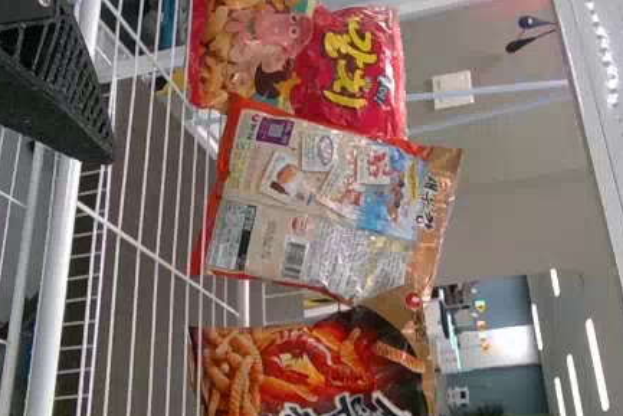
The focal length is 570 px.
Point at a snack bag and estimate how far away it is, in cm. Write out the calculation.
Position in the image: (268, 45)
Edges: (191, 29), (401, 62)
Size in pixels = sqrt((401 - 191)^2 + (62 - 29)^2) = 213 px
Actual size ≈ 20.5 cm
Distance = focal length * actual size / size in pixels = 570 * 20.5 / 213 = 54.9 cm
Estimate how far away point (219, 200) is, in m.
0.49
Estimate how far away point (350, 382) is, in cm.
42.2
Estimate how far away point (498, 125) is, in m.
1.66
